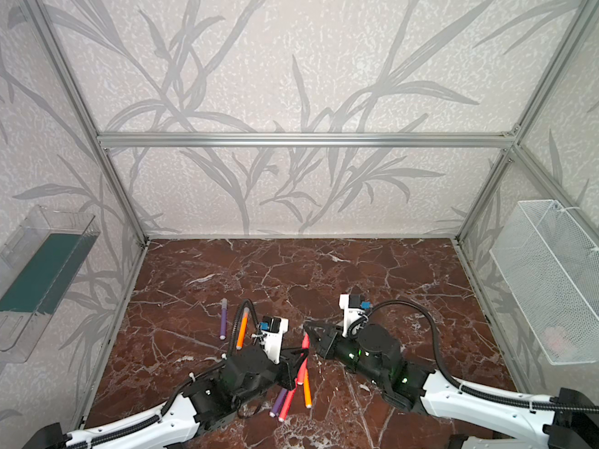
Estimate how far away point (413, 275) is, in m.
1.14
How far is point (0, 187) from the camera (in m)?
0.67
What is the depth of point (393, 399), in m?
0.60
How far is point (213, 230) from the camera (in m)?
1.27
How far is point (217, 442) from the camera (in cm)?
80.7
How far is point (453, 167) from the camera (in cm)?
107.2
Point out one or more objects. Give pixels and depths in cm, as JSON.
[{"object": "purple highlighter pen", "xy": [223, 332], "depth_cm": 97.7}]
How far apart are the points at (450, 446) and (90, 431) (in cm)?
65.7
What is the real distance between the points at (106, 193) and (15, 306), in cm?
51.0
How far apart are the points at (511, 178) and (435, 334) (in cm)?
53.1
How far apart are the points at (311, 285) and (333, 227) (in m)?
0.27
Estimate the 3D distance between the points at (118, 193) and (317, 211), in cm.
66.2
